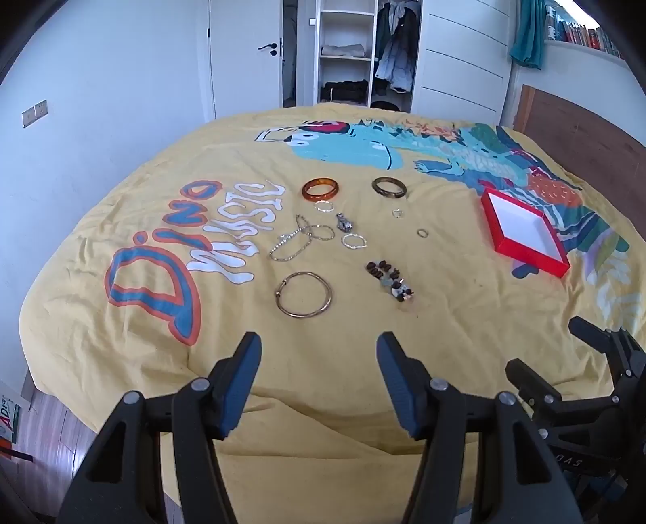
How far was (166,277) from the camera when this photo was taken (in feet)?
1.009

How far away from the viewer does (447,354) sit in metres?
0.251

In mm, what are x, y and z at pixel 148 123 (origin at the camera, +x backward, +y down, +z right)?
(-1250, -1091, -1256)

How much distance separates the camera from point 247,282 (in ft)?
1.019

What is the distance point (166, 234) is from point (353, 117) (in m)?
0.963

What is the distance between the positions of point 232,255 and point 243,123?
888 millimetres

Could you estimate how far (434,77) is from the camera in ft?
3.746

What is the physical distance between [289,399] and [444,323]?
207mm

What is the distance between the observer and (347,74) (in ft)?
4.844

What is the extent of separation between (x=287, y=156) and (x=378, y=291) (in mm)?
470

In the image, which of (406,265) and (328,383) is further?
(406,265)

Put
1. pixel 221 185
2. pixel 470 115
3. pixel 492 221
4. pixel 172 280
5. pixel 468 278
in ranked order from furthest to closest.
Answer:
pixel 470 115 > pixel 221 185 > pixel 492 221 > pixel 468 278 > pixel 172 280

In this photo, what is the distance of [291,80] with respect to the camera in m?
1.554

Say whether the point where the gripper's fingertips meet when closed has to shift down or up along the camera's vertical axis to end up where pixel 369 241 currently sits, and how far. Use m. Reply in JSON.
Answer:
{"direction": "up", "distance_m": 0.083}

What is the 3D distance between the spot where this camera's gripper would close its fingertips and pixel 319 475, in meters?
0.133

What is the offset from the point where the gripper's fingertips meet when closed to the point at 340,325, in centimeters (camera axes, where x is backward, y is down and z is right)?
(-14.7, 2.6, 2.4)

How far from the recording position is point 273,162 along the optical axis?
0.578 meters

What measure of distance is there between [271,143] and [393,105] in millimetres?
1656

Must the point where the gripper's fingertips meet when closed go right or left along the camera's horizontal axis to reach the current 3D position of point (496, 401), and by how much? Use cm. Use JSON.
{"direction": "right", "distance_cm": 6.1}

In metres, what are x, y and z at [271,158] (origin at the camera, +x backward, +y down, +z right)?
(-0.597, -0.299, -0.128)

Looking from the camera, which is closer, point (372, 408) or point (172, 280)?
point (372, 408)

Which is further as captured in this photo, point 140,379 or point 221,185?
point 221,185

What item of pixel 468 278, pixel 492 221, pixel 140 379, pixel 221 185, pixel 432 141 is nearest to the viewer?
pixel 140 379

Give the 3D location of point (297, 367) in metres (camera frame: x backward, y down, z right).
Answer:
(-0.239, 0.097, -0.022)

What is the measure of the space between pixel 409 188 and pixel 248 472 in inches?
22.60

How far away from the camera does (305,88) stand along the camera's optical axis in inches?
55.96

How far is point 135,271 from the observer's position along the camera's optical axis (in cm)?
31.2
